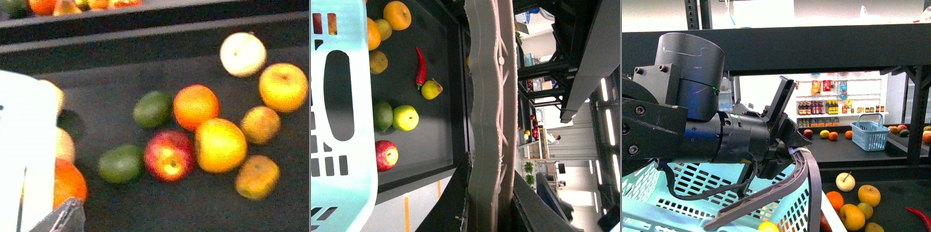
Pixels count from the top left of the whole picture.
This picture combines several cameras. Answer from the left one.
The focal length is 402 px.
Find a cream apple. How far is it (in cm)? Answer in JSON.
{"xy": [242, 53], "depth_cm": 78.3}
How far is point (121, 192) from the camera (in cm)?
64.1
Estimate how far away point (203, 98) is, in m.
0.692
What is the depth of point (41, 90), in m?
0.415
